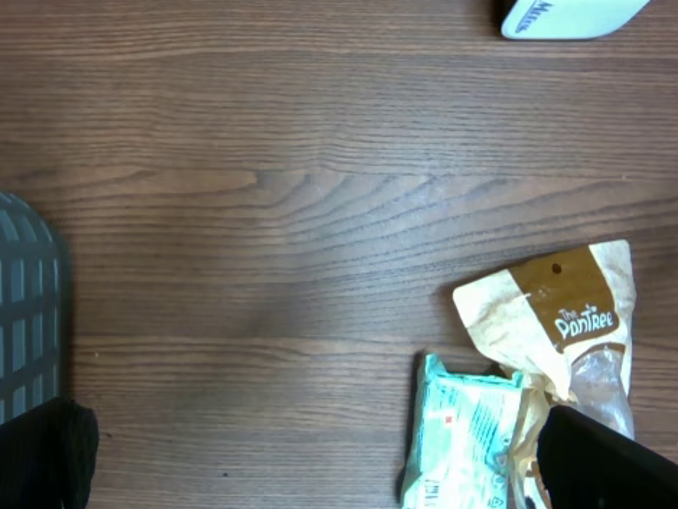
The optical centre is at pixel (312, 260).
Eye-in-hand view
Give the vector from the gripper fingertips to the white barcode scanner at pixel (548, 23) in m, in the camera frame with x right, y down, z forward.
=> (0.165, -0.198, 0.226)
